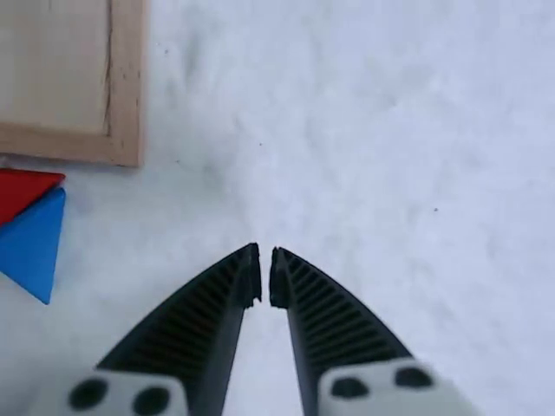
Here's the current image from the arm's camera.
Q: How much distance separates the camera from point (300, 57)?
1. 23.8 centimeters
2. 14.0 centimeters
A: 2
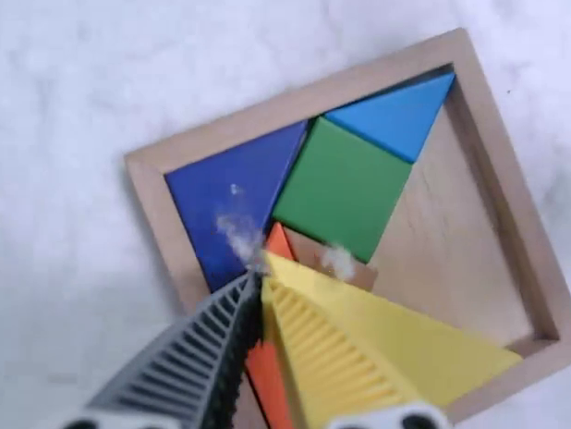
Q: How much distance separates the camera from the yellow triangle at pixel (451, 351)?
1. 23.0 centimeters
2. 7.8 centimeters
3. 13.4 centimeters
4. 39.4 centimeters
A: 3
